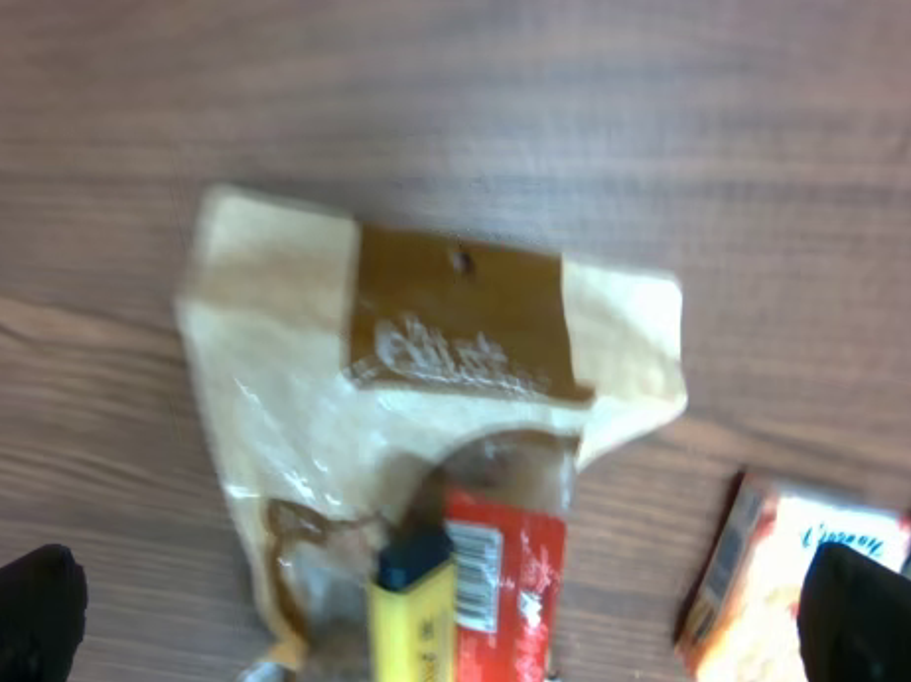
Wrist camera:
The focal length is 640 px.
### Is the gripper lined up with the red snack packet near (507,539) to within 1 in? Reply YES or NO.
NO

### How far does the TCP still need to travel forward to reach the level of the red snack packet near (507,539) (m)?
Roughly 0.067 m ahead of the tips.

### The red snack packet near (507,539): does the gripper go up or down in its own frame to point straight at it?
It's down.

